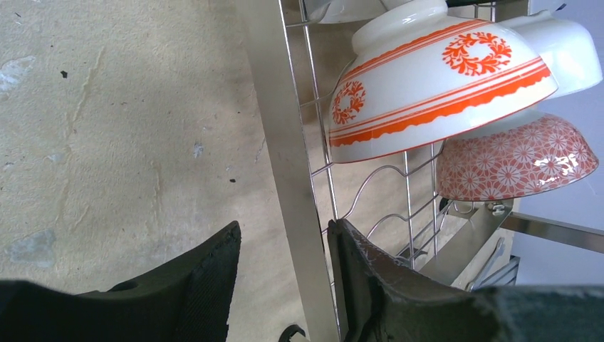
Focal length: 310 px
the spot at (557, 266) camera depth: 24.8 inches
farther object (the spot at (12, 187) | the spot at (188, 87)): the spot at (188, 87)
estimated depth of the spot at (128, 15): 5.6 inches
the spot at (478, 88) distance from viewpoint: 4.4 inches
